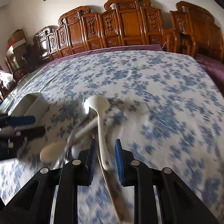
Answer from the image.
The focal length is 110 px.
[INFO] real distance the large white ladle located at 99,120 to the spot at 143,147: 0.094 m.
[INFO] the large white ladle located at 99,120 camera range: 0.200 m.
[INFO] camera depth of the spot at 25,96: 0.285 m.
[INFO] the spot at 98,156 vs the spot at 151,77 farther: The spot at 151,77.
